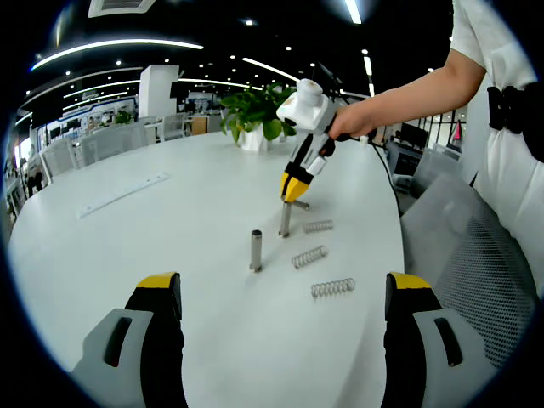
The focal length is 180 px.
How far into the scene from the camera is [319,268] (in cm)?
22.3

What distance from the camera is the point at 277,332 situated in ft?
0.46

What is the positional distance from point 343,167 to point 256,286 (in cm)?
61.4

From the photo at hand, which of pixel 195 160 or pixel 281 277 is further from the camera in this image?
pixel 195 160

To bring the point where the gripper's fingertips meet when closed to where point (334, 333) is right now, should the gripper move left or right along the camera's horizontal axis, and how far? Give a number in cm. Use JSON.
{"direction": "right", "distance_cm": 5.2}

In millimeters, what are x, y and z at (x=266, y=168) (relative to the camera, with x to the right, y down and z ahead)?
(-41, -95, 556)

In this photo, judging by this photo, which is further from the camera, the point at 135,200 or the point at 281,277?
the point at 135,200

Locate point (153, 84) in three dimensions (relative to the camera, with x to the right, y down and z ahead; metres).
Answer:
(-3.851, -3.496, 3.622)

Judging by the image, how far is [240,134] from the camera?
2.432 ft

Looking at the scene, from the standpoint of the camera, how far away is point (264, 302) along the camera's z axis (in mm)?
171

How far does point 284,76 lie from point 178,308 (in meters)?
6.83

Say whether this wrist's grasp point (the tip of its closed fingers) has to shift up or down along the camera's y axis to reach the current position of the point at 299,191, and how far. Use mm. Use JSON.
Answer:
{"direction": "up", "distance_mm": 71}

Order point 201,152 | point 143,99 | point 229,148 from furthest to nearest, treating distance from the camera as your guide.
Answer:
1. point 143,99
2. point 229,148
3. point 201,152

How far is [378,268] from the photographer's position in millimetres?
223

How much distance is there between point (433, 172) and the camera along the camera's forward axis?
1207 millimetres

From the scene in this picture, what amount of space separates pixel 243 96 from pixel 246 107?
0.09m

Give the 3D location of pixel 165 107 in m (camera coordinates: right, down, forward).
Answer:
(-3.595, -2.881, 4.279)

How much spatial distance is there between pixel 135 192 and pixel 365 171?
0.78 meters

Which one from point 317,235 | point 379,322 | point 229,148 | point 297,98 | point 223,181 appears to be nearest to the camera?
point 379,322

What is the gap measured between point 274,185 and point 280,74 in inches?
256.01

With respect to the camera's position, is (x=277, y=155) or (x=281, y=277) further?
(x=277, y=155)

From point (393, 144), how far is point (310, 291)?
3142 mm

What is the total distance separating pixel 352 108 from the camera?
0.817 feet

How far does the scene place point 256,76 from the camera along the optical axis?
5437 mm

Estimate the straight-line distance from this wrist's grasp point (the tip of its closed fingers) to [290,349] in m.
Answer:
0.08

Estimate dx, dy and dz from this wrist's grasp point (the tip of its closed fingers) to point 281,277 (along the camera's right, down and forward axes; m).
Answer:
(-0.001, 0.037, 0.089)

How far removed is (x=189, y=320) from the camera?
13.5 centimetres
